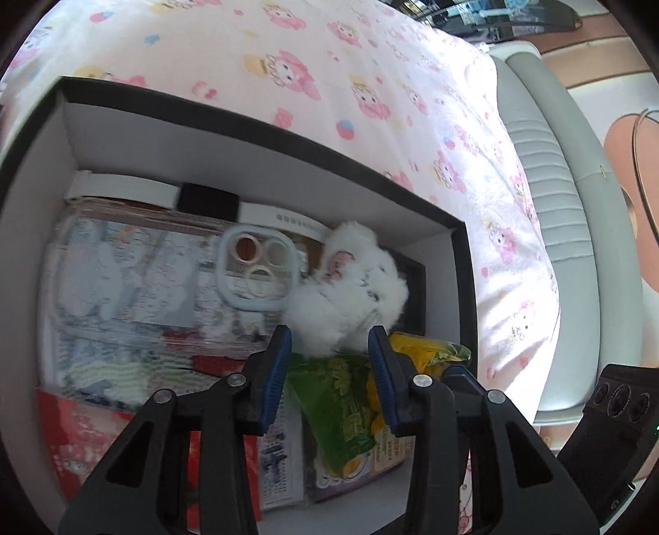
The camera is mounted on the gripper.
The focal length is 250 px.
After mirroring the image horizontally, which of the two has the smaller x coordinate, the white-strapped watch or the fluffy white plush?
the fluffy white plush
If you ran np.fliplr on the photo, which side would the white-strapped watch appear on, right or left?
right
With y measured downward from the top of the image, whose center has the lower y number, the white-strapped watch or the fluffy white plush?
the white-strapped watch
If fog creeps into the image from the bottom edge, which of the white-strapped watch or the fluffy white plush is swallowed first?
the fluffy white plush
